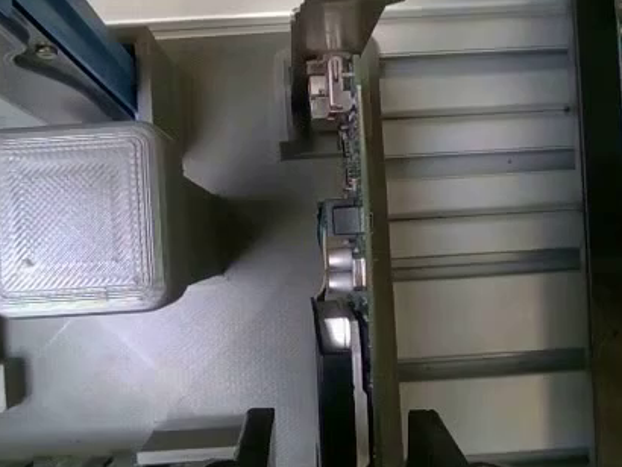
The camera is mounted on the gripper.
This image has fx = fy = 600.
Q1. Looking from the camera, how much further away is the spot at [258, 196] than the spot at [334, 106]?
a) 40 mm b) 72 mm c) 22 mm
A1. b) 72 mm

Q2. Report the depth value at the spot at [609, 141].
a) 214 mm b) 119 mm
A2. a) 214 mm

Q3. At what distance from the camera does the spot at [205, 120] appear?
a) 225 mm b) 113 mm
A3. a) 225 mm

